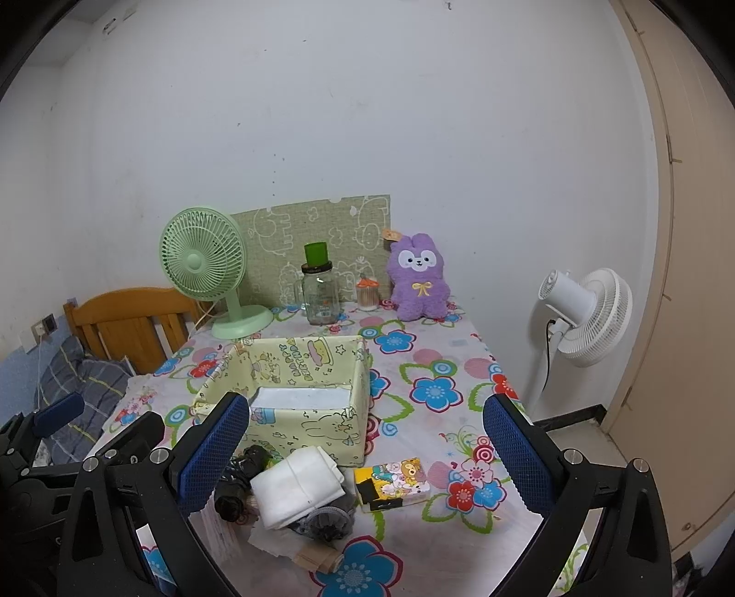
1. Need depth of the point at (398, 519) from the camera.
Looks like 23.2 centimetres.
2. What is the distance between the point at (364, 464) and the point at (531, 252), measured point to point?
It comes to 73.7 centimetres.
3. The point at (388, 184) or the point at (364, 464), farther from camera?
the point at (388, 184)
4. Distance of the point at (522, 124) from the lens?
About 56.4 centimetres from the camera.
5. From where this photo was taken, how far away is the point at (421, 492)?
Looks like 23.8 centimetres.
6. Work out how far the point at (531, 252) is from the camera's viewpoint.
71.8 centimetres from the camera.
